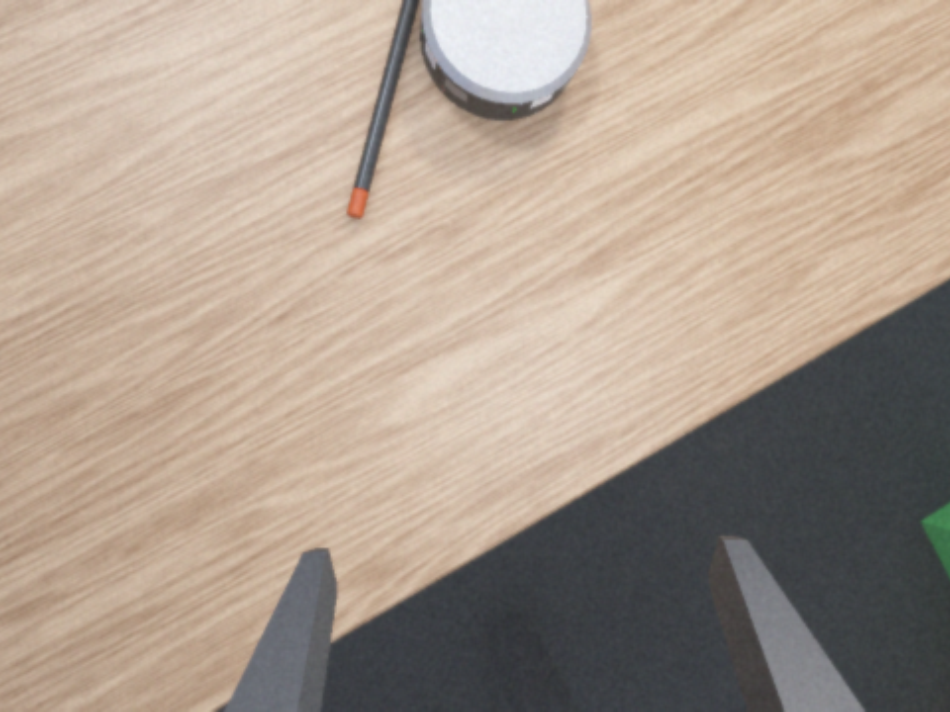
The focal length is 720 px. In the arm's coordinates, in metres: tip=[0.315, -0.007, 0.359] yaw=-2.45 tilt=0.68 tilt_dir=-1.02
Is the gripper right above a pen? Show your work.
Pen: at (382, 109)
Going straight down, the gripper lands at: (431, 425)
Offset right in the picture ≈ -0.022 m
Offset up in the picture ≈ 0.163 m
Picture right, in the arm's axes = (cos(yaw), sin(yaw)) = (cos(-2.45), sin(-2.45)) = (-0.770, -0.638)
Picture up, in the arm's axes = (-sin(yaw), cos(yaw)) = (0.638, -0.770)
Move = offset right * picture right + offset up * picture up = -0.022 * (-0.770, -0.638) + 0.163 * (0.638, -0.770) = (0.121, -0.111) m
Goal = tip + move = (0.315, -0.007) + (0.121, -0.111) = (0.436, -0.118) m
Length of the move = sqrt(0.121^2 + (-0.111)^2) = 0.164 m
Lined up (within 0.02 m)? 0.164 >= 0.02, so no
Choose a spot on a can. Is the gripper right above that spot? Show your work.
Can: at (503, 52)
Going straight down, the gripper lands at: (431, 425)
Offset right in the picture ≈ 0.037 m
Offset up in the picture ≈ 0.183 m
Picture right, in the arm's axes = (cos(yaw), sin(yaw)) = (cos(-2.45), sin(-2.45)) = (-0.770, -0.638)
Picture up, in the arm's axes = (-sin(yaw), cos(yaw)) = (0.638, -0.770)
Move = offset right * picture right + offset up * picture up = 0.037 * (-0.770, -0.638) + 0.183 * (0.638, -0.770) = (0.088, -0.165) m
Goal = tip + move = (0.315, -0.007) + (0.088, -0.165) = (0.403, -0.172) m
Length of the move = sqrt(0.088^2 + (-0.165)^2) = 0.187 m
Lined up (within 0.02 m)? 0.187 >= 0.02, so no
